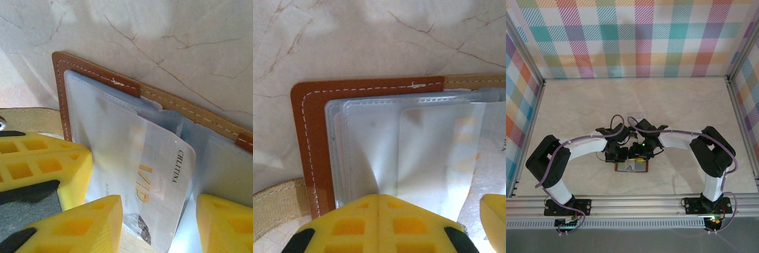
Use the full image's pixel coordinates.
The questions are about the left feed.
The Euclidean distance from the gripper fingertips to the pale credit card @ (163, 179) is 12 millimetres.
